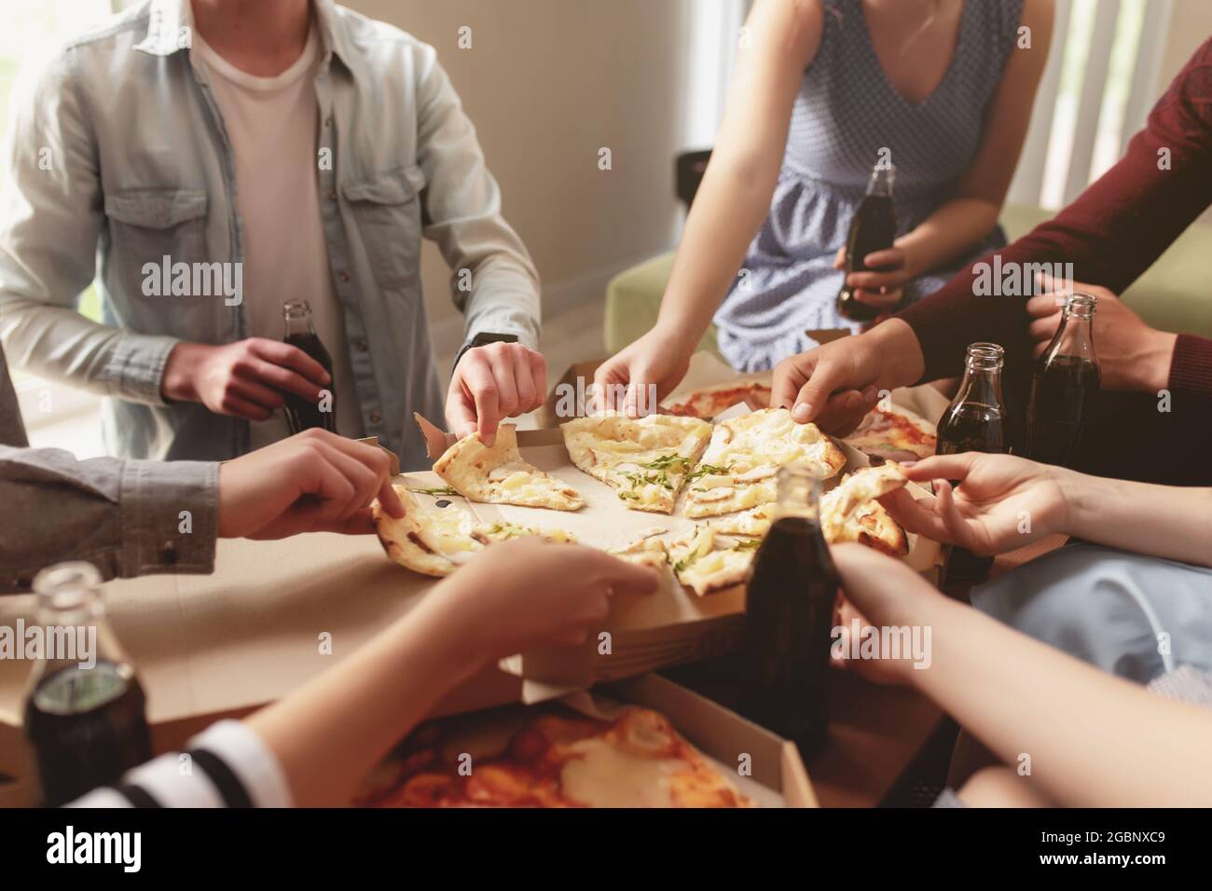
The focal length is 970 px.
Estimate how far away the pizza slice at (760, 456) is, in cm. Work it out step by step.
Edges: (683, 507), (843, 454)
Real size ≈ 22.2 cm
Size in pixels = √((843 − 683)² + (507 − 454)²) = 169 px
Depth = focal length × real size ÷ size in pixels = 970 × 22.2 ÷ 169 = 127.4 cm
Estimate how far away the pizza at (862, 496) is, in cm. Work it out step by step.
Edges: (897, 464), (826, 540)
Real size ≈ 11.2 cm
Size in pixels = √((897 − 826)² + (540 − 464)²) = 104 px
Depth = focal length × real size ÷ size in pixels = 970 × 11.2 ÷ 104 = 104.5 cm
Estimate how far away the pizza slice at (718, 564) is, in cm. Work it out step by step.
Edges: (666, 546), (758, 546)
Real size ≈ 9.5 cm
Size in pixels = 758 − 666 = 92 px
Depth = focal length × real size ÷ size in pixels = 970 × 9.5 ÷ 92 = 100.2 cm
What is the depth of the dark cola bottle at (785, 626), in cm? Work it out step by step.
Edges: (805, 464), (781, 736)
Real size ≈ 22.9 cm
Size in pixels = √((805 − 781)² + (736 − 464)²) = 273 px
Depth = focal length × real size ÷ size in pixels = 970 × 22.9 ÷ 273 = 81.4 cm
